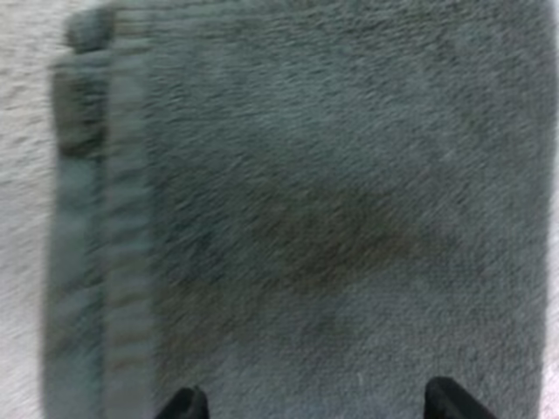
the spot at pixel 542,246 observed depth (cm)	18
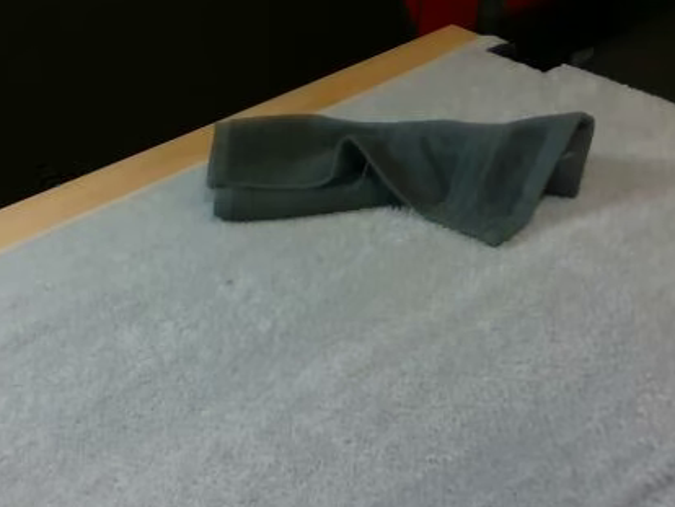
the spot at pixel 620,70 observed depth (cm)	84
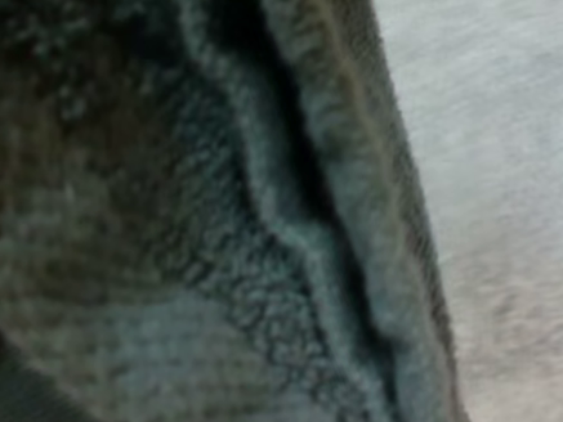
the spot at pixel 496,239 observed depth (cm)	24
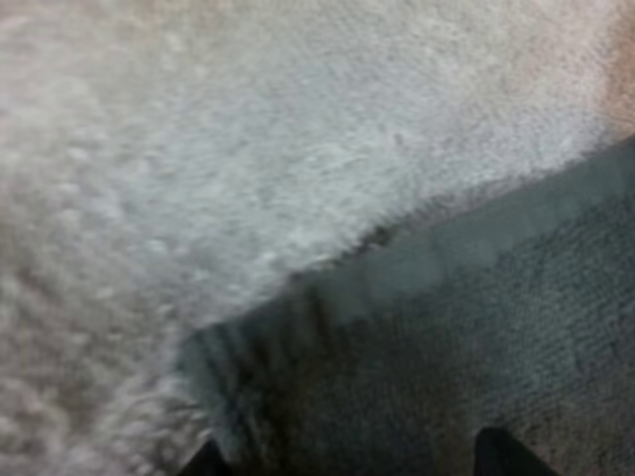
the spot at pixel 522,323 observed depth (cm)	12
